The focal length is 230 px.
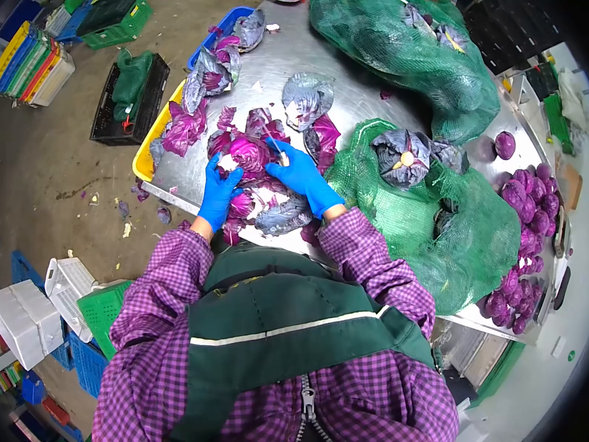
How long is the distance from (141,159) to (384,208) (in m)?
1.130

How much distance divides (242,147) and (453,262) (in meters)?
0.589

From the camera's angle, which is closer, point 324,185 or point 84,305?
point 324,185

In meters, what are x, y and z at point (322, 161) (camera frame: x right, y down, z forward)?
(0.069, -0.143, 0.526)

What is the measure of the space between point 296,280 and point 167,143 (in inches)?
18.43

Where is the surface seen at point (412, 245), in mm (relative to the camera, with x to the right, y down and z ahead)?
(293, 59, 503)

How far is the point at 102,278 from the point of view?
47.55 inches

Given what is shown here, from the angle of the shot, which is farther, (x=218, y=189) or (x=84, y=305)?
(x=84, y=305)

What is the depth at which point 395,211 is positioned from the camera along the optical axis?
566 mm

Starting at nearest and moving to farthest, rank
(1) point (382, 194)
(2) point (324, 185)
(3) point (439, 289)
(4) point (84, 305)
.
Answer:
(2) point (324, 185)
(3) point (439, 289)
(1) point (382, 194)
(4) point (84, 305)

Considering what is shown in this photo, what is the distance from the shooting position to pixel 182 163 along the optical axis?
507 millimetres

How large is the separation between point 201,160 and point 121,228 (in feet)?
3.791

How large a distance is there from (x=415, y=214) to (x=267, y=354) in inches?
22.23

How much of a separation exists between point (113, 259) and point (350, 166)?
1.629m

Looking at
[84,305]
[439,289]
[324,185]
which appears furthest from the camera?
[84,305]

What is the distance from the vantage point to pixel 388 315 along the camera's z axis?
21.8cm

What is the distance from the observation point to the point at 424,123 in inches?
22.77

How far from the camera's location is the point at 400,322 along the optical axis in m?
0.201

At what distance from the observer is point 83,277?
1086 millimetres

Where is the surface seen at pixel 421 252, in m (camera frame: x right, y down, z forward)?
(0.317, 0.077, 0.494)

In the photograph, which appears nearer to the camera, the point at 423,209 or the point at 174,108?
the point at 174,108

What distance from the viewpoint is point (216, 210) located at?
0.421m

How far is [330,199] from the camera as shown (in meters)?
0.401
